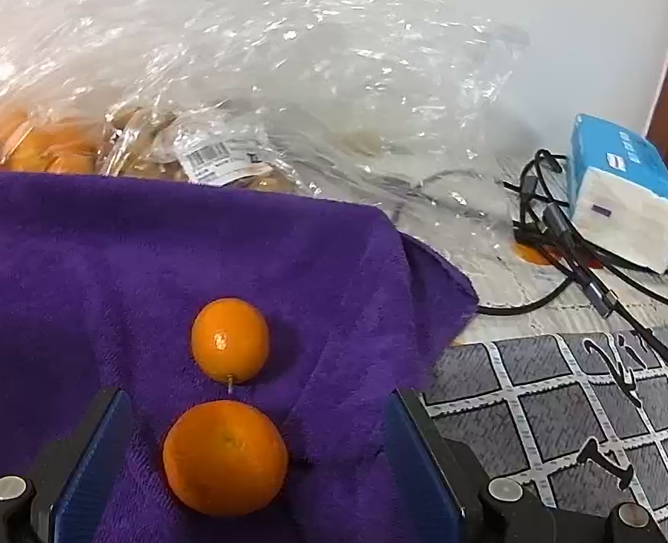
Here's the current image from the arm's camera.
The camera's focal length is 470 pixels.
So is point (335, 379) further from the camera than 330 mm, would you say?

No.

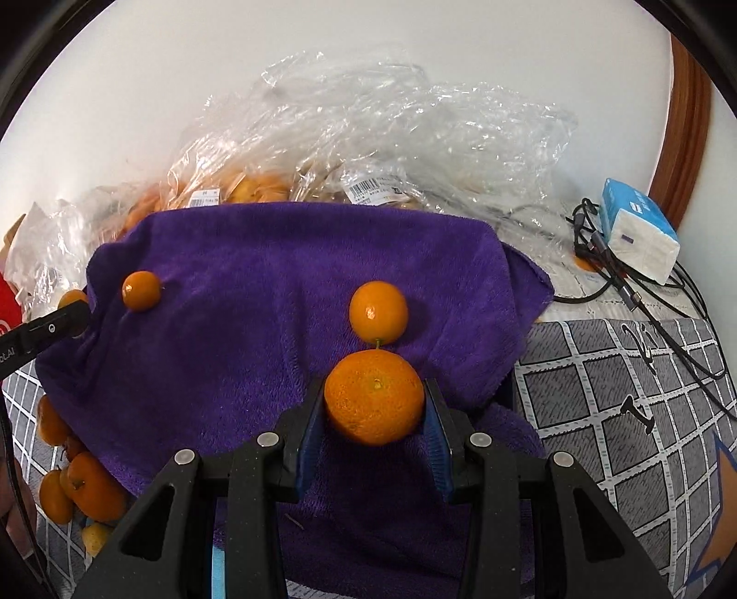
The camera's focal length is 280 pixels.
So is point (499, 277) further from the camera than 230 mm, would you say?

No.

